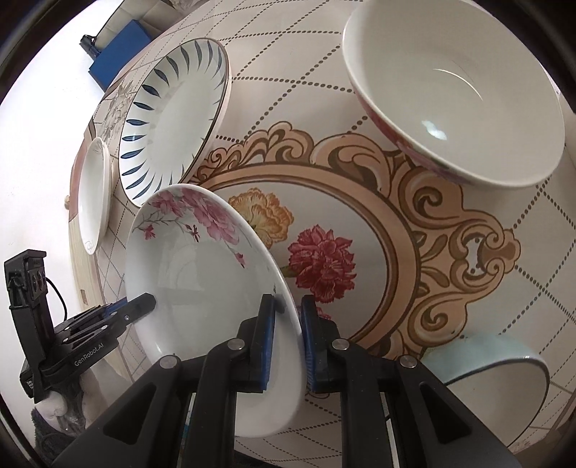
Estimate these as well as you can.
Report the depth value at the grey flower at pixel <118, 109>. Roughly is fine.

27 centimeters.

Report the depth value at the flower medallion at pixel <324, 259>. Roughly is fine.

14 centimeters.

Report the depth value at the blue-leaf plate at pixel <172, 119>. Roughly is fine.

19 centimeters.

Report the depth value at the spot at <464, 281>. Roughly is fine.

11 centimeters.

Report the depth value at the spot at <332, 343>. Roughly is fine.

8 centimeters.

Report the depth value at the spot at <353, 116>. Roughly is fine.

12 centimeters.

